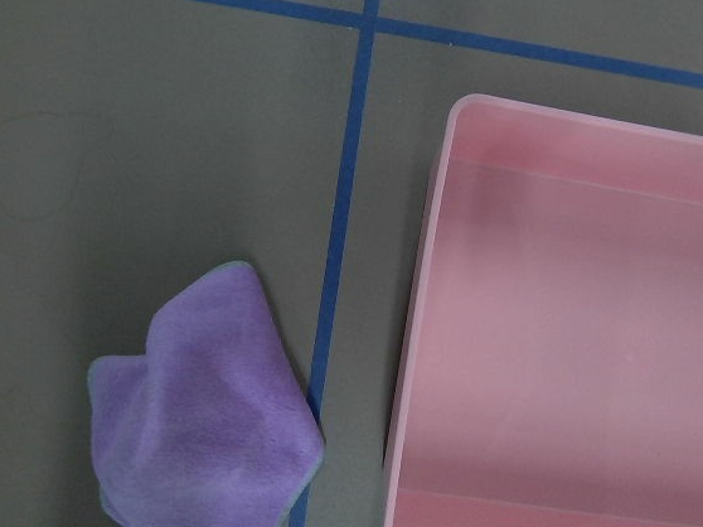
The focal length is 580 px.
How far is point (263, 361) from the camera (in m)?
0.343
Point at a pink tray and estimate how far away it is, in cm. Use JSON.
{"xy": [588, 399], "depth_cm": 39.0}
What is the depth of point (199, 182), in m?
0.376
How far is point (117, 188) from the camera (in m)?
0.372
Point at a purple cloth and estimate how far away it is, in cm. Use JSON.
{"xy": [208, 440], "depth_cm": 31.0}
